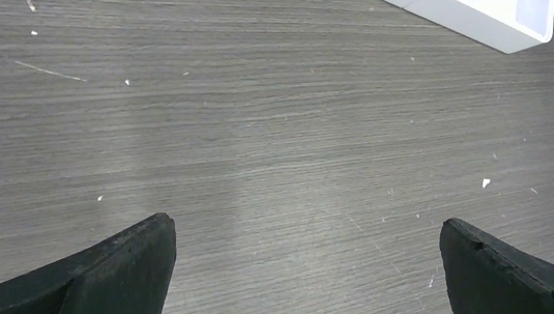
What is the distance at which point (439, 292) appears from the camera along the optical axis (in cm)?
36.4

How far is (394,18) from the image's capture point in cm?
36.5

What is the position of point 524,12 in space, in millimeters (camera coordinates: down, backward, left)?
(-136, -404, -233)

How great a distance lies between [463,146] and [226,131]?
0.213m

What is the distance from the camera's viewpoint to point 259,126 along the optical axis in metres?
0.316

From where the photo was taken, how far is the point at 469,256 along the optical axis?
0.376 ft

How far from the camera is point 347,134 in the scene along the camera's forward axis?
0.342 m

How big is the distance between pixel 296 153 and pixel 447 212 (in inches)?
5.87

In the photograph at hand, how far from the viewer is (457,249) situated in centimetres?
12.5

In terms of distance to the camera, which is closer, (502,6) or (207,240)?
(207,240)

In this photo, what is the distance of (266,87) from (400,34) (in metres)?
0.130

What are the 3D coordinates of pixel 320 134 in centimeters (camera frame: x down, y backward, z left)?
(-1.7, -33.4, -3.3)

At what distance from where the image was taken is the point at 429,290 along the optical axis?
36.1 centimetres

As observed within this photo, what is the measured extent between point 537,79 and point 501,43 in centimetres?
7.0

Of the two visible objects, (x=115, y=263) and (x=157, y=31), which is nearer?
(x=115, y=263)

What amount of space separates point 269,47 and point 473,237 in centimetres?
23.9

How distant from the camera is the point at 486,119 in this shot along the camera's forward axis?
1.301 feet

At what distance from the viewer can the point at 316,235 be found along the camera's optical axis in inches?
12.85

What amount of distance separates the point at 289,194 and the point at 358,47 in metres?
0.130

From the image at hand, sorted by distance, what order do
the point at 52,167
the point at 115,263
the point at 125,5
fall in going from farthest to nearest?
the point at 125,5 > the point at 52,167 > the point at 115,263

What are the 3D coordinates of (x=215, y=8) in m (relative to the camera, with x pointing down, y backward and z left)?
(-0.101, -0.311, 0.041)

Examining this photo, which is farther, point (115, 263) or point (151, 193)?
point (151, 193)

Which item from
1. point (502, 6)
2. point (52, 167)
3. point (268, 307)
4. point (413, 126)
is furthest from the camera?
point (502, 6)
